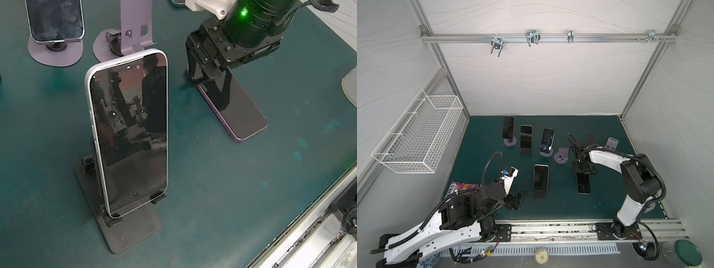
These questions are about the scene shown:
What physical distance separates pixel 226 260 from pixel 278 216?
10.2 cm

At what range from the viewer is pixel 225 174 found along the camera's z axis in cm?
40.2

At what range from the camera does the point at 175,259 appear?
320mm

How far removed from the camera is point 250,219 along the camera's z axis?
0.382 meters

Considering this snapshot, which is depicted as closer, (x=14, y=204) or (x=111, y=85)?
(x=111, y=85)

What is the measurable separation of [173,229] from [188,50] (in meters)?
0.233

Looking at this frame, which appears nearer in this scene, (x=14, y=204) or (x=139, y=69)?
(x=139, y=69)

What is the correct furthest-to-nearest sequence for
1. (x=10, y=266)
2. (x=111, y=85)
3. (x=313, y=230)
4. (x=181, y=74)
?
(x=181, y=74) → (x=313, y=230) → (x=10, y=266) → (x=111, y=85)

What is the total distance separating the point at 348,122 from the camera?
0.546 m

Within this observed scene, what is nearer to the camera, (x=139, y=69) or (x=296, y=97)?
(x=139, y=69)

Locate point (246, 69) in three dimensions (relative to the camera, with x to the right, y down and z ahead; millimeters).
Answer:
(115, -106, 525)

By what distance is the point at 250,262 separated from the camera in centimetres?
35.3

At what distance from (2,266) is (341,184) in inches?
18.91

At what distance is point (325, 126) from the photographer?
20.48 inches

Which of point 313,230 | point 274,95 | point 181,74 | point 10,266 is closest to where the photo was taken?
point 10,266

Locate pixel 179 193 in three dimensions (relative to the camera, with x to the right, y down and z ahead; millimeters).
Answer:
(-2, 73, 362)

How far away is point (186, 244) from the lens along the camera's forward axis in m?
0.333

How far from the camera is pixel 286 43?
23.86 inches

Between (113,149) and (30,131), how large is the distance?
0.554 ft

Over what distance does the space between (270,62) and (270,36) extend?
0.201 metres

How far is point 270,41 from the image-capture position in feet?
1.309

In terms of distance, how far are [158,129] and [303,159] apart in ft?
0.995

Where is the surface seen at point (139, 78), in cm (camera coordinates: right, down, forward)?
(-3.2, -4.0, 21.5)
